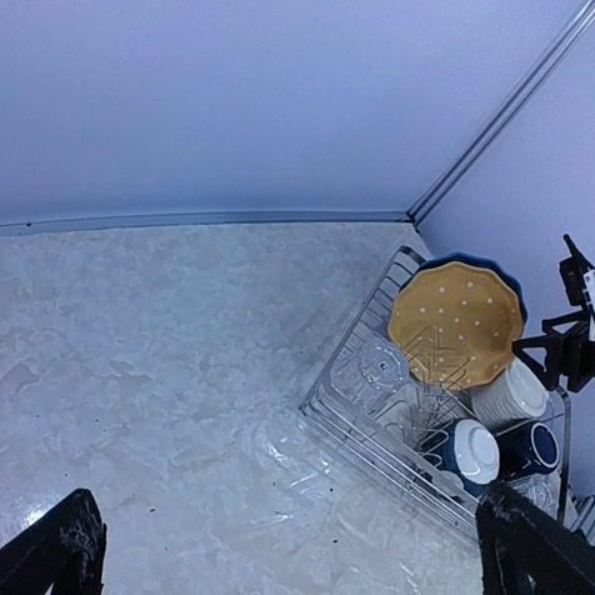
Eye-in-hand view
would 17 centimetres of forward travel leave the gripper short of the rack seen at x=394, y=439
Answer:
Yes.
Is the gripper currently to the right of the rack, so that it must move left?
Answer:
No.
